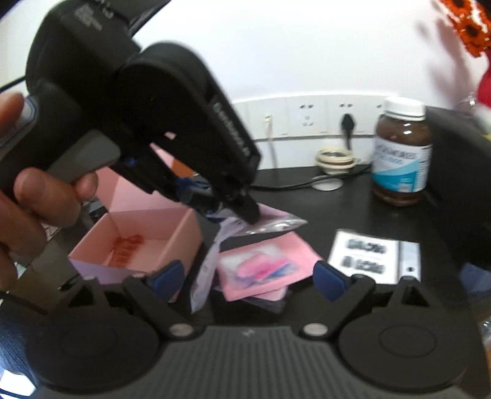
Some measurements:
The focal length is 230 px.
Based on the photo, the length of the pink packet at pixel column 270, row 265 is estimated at 11.5 centimetres.
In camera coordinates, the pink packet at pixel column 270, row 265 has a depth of 25.3 centimetres.
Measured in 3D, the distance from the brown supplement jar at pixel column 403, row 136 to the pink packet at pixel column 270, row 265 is 25.2 centimetres.
